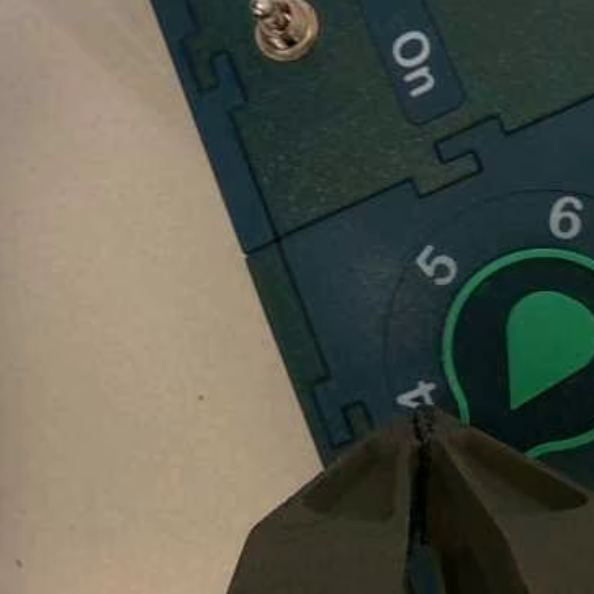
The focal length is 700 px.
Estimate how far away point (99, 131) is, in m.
0.292
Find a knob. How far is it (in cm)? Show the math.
Position in the image: (545, 349)
Endpoints: (546, 249), (546, 452)
Size in the image = 452 - 249 = 203 px
Actual size ≈ 4.2 cm
Distance from the camera = focal length × actual size / size in the image = 700 × 4.2 / 203 = 14.5 cm
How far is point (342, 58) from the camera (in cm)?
17.7
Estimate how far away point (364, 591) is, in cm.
7.2
